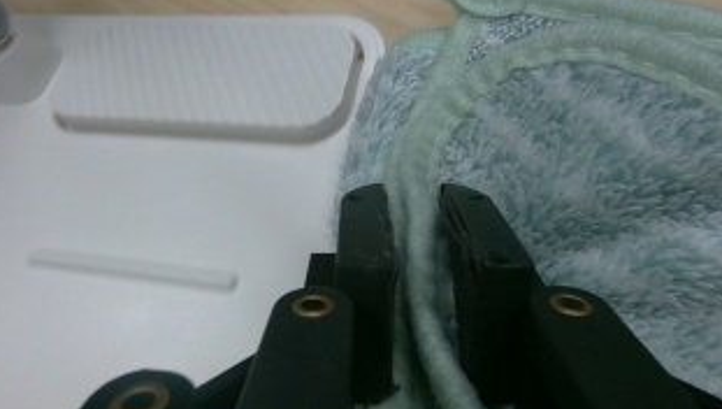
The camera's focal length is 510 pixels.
Query: How far does the camera sit from point <442, 142> in m? Use a full sentence.
Result: The estimated depth of point <442, 142> from the camera is 0.136 m.
Query: which one is more distant the pale green cloth located at <630, 194> or point <644, 354>
Use a full sentence.
Result: Of the pale green cloth located at <630, 194> and point <644, 354>, the more distant from the viewpoint is the pale green cloth located at <630, 194>.
Query: In terms of distance to the camera, which is greater: point <77, 221> or point <249, 282>? Use a full sentence.
Result: When point <77, 221> and point <249, 282> are compared by camera distance, the farther is point <77, 221>.
Query: distance camera point <295, 180>
Answer in m. Use a full sentence.
Result: Relative to the camera, point <295, 180> sits at a depth of 0.128 m.
